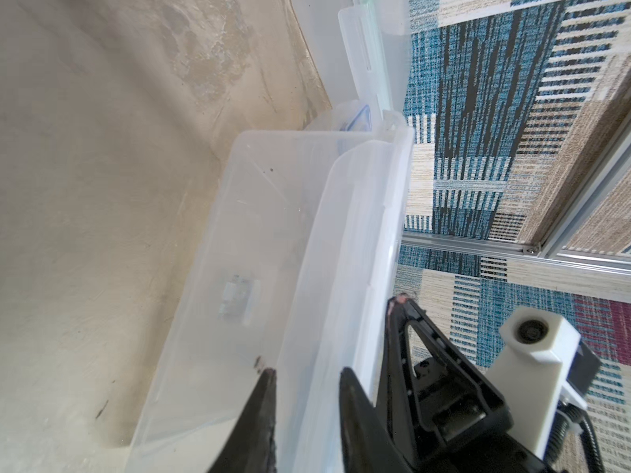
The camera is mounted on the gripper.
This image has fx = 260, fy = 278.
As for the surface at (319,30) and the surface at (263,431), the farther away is the surface at (319,30).
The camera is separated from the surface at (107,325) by 127 millimeters.
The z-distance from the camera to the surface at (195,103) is 155 millimeters.
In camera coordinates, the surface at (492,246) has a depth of 757 millimeters.
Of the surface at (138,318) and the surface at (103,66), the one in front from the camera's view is the surface at (103,66).
